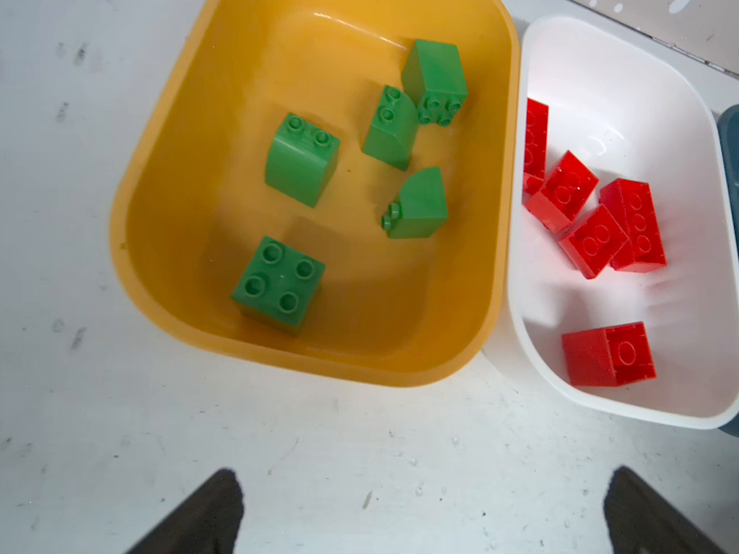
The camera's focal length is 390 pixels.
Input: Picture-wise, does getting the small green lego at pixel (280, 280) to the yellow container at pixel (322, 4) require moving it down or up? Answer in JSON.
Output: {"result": "up"}
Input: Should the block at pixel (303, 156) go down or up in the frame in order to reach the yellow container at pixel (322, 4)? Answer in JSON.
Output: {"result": "up"}
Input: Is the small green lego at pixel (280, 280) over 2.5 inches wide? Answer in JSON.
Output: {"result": false}
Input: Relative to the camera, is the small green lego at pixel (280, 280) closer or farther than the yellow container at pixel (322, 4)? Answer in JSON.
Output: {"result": "closer"}
